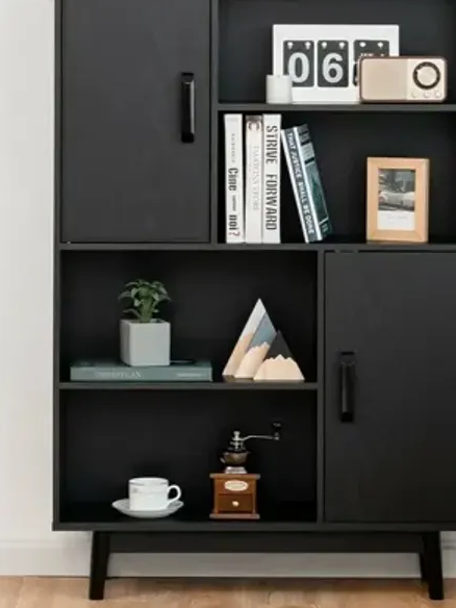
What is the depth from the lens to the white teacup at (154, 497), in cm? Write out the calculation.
Opposite edges: (127, 495), (181, 495)
Real span across the line of sight ≈ 11.9 cm
Apparent span = 181 − 127 = 54 px
Focal length ≈ 1670 px
Distance from the camera = focal length × real span ÷ apparent span = 1670 × 11.9 ÷ 54 = 368.0 cm
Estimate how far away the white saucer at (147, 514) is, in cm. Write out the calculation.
Opposite edges: (111, 507), (182, 507)
Real span across the line of sight ≈ 15.5 cm
Apparent span = 182 − 111 = 71 px
Distance from the camera = focal length × real span ÷ apparent span = 1670 × 15.5 ÷ 71 = 364.6 cm
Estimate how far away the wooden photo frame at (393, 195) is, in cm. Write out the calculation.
Opposite edges: (397, 157), (397, 243)
Real span across the line of sight ≈ 19.0 cm
Apparent span = 243 − 157 = 86 px
Distance from the camera = focal length × real span ÷ apparent span = 1670 × 19.0 ÷ 86 = 369.0 cm
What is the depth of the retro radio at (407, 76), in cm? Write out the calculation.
Opposite edges: (358, 79), (446, 79)
Real span across the line of sight ≈ 19.2 cm
Apparent span = 446 − 358 = 88 px
Distance from the camera = focal length × real span ÷ apparent span = 1670 × 19.2 ÷ 88 = 364.4 cm
